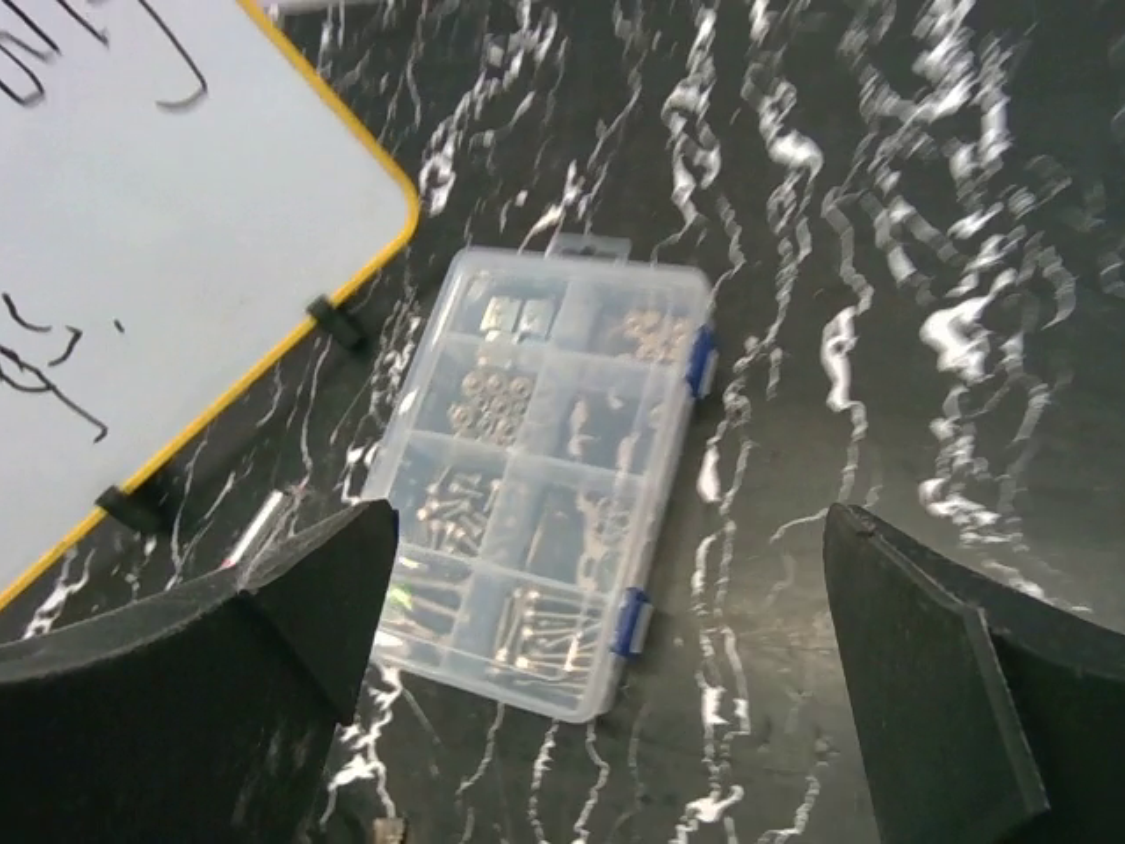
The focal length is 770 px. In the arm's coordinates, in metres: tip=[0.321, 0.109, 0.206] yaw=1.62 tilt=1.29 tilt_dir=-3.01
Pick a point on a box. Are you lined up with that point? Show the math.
Box: at (540, 484)
Where the gripper would land if lowered straight down: (754, 644)
Gap right in the picture ≈ -0.084 m
Gap up in the picture ≈ 0.067 m
Picture right, in the arm's axes = (cos(yaw), sin(yaw)) = (cos(1.62), sin(1.62)) = (-0.049, 0.999)
Picture up, in the arm's axes = (-sin(yaw), cos(yaw)) = (-0.999, -0.049)
Move = gap right × picture right + gap up × picture up = -0.084 × (-0.049, 0.999) + 0.067 × (-0.999, -0.049) = (-0.063, -0.087) m
Target = tip + move = (0.321, 0.109) + (-0.063, -0.087) = (0.258, 0.022) m
Distance to move = √((-0.063)² + (-0.087)²) = 0.107 m
Lined up (within 0.02 m)? 0.107 ≥ 0.02, so no
